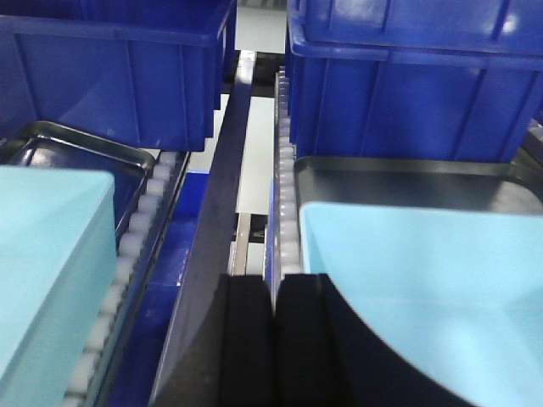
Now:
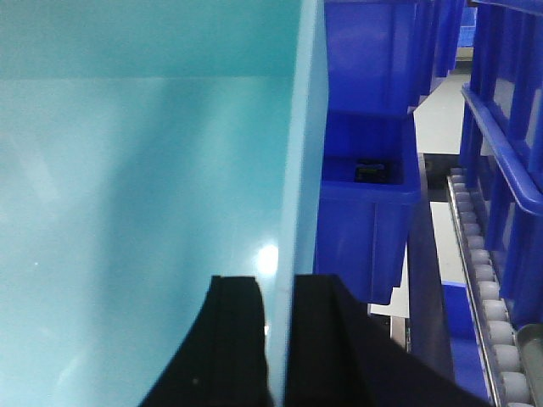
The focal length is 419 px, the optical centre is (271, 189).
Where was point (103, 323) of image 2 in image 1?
out of view
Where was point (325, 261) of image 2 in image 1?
[143, 109]
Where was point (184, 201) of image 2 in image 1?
out of view
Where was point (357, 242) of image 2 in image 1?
[169, 88]
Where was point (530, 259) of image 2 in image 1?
[304, 101]
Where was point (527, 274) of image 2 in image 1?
[303, 114]
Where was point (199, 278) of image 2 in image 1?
out of view
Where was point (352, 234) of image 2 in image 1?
[164, 79]
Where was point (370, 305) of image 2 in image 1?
[185, 149]
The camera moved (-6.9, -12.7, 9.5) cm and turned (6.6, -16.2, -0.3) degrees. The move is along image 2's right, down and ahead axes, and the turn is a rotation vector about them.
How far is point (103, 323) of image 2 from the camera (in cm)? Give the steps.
Same point in image 1: out of view, so can't triangulate
Estimated depth ≈ 20.7 cm
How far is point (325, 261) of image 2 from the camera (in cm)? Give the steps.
Same point in image 1: (143, 109)
Lens distortion: small
With the camera's turn undone = (143, 109) rotated by (-6.6, 16.2, 0.3) degrees = (267, 160)
Shift in y = 160 − 261 = -101 px
Pixels from centre = 160 − 189 = -29 px
Depth = (focal length × move down − pixels from centre × move ahead) ÷ shift = (419 × (-12.7) − (-29) × 9.5) ÷ (-101) = (-5321.3 − (-275.5)) ÷ (-101) = -5045.8 ÷ (-101) = 50.0 cm
